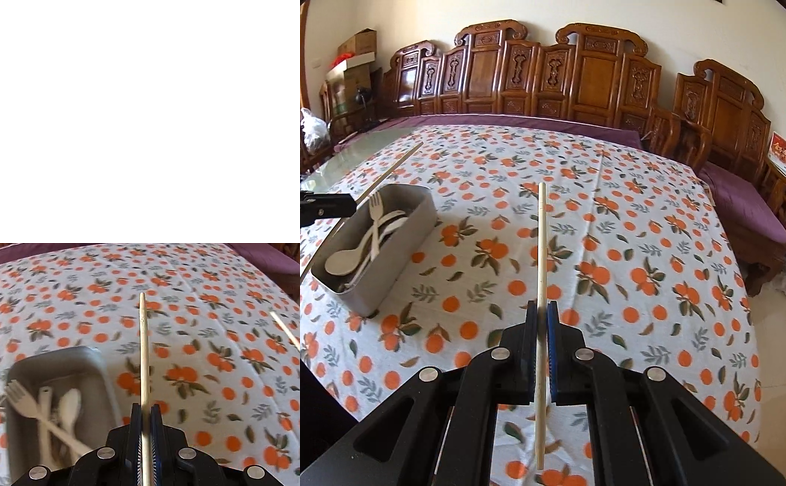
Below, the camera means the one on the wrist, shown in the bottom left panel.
The camera sees the white fork at column 22, row 399 at a depth of 218 millimeters.
Comparing the spot at column 38, row 440 and the spot at column 289, row 358, the smaller distance from the camera belongs to the spot at column 38, row 440.
The depth at the grey rectangular utensil tray at column 95, row 359 is 268 millimeters.
The z-distance from the camera to the spot at column 55, row 422 is 230 millimeters.
The range from the camera to the spot at column 189, row 386 is 299 millimeters.
Out of the spot at column 3, row 422 and the spot at column 55, row 330, the one further from the camera is the spot at column 55, row 330.
The 3D distance between the spot at column 289, row 358 and the white fork at column 22, row 399 comes to 428 millimeters.
